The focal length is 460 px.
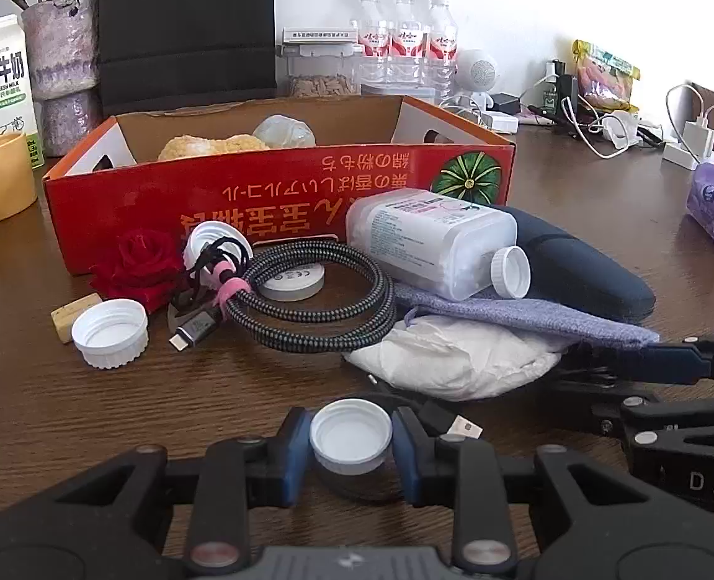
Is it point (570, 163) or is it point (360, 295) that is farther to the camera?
point (570, 163)

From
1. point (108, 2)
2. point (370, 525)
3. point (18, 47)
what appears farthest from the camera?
point (108, 2)

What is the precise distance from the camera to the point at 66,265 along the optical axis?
0.267 meters

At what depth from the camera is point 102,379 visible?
0.641 feet

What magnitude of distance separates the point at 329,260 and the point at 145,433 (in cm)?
14.1

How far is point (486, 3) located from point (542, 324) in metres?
0.776

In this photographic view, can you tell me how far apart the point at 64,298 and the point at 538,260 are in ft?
0.953

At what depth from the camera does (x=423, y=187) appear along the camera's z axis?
31.1 centimetres

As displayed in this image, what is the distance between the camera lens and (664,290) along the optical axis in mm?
290

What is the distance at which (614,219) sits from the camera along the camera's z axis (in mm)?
401

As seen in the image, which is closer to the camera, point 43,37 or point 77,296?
point 77,296

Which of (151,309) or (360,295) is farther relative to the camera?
(360,295)

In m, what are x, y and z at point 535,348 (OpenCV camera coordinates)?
(0.074, 0.024, 0.181)

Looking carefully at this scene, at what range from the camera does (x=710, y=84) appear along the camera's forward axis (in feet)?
3.040

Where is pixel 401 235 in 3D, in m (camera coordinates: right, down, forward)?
(0.023, -0.029, 0.245)

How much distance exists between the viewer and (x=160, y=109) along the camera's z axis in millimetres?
576

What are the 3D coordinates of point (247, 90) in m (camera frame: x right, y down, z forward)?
(-0.153, -0.281, 0.598)

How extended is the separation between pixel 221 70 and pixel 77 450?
1.842 feet

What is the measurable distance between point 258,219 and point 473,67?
1.991 feet

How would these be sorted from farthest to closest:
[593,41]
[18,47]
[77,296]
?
[593,41] → [18,47] → [77,296]

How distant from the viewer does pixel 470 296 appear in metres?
0.244

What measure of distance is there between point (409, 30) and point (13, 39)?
603 mm

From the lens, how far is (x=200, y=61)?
1.838 ft
